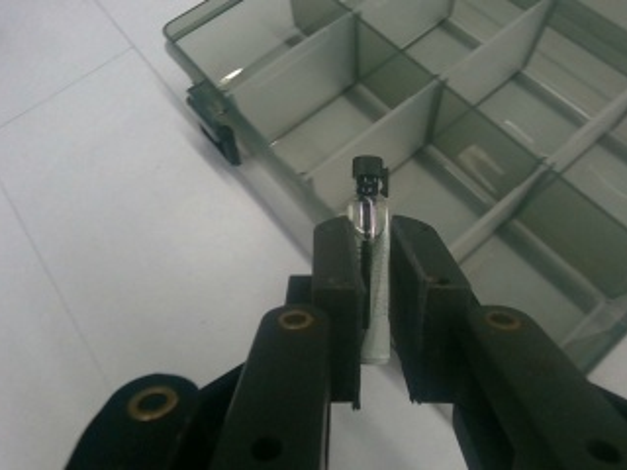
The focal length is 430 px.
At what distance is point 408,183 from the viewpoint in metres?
0.181

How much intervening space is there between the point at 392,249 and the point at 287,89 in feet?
0.361

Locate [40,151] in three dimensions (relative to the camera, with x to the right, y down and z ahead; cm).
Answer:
(-13.4, -4.1, 21.3)

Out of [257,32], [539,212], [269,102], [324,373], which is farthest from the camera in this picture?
[257,32]

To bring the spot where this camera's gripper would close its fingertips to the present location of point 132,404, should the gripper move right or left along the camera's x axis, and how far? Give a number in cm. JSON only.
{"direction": "left", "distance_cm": 3.7}

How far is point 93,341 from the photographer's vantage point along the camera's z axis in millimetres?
173

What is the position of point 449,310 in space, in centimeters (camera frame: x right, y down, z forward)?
(2.3, 1.2, 7.0)

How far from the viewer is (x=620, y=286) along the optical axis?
5.60 inches

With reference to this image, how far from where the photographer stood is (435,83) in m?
0.150

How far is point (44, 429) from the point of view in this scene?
0.162m

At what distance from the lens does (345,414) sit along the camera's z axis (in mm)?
152

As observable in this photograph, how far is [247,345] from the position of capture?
0.165 m

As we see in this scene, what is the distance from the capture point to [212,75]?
0.202 meters

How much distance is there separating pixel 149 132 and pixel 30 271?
0.267 feet

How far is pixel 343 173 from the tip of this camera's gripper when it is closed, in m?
0.053

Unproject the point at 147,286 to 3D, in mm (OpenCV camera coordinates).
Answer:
(-68, 22, 179)

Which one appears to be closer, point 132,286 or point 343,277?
point 343,277

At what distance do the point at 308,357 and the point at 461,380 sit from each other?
26 mm

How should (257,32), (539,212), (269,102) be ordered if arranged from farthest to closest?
(257,32) > (269,102) > (539,212)

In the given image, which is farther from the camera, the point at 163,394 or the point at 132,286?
the point at 132,286

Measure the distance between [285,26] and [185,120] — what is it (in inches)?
2.72

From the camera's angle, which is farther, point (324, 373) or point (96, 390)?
point (96, 390)

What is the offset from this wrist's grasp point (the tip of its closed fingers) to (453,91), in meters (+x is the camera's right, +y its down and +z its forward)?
(0.037, -0.058, 0.037)

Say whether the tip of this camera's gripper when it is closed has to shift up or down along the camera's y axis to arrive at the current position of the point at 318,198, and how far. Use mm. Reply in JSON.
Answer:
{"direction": "up", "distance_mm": 18}

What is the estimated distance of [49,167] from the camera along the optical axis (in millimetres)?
208

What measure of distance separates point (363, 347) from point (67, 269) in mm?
152

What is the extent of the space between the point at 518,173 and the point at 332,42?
3.55 inches
